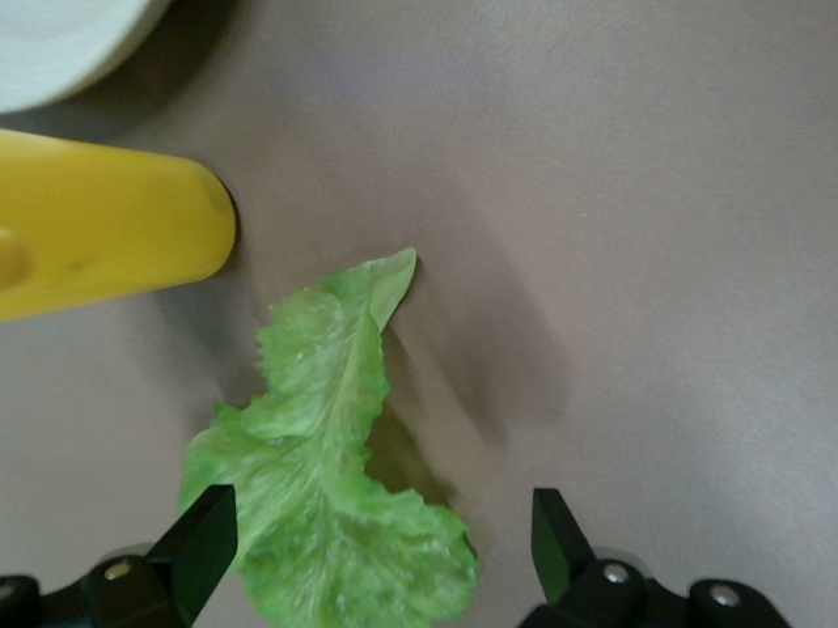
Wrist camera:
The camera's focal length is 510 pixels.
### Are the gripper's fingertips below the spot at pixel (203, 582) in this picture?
No.

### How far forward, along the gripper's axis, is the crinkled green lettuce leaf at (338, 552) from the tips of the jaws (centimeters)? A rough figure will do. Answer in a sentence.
Counting only the direction the gripper points, the crinkled green lettuce leaf at (338, 552) is ahead of the jaw tips by 3 cm.

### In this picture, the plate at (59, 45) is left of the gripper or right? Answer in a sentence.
With respect to the fingers, the plate at (59, 45) is located on the left.

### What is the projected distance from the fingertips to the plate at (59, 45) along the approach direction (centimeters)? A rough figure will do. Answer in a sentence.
In the pointing direction, the distance still to close between the jaws and the plate at (59, 45) is 4 cm.

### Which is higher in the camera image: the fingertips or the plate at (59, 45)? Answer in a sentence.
In the camera image, the plate at (59, 45) appears higher than the fingertips.

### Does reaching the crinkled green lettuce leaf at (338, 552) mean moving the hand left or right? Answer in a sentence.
The crinkled green lettuce leaf at (338, 552) lies to the gripper's left.

